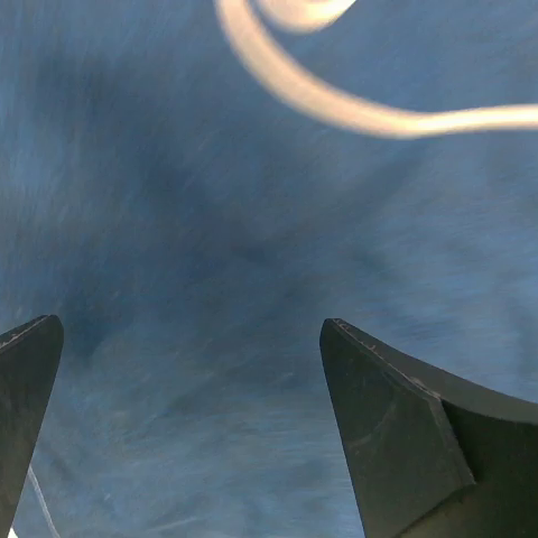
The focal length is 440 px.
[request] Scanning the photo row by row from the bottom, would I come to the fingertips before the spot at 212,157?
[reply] yes
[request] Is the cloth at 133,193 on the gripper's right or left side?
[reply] left
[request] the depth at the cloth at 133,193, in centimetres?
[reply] 15.4
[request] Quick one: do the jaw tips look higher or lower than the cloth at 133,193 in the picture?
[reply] lower
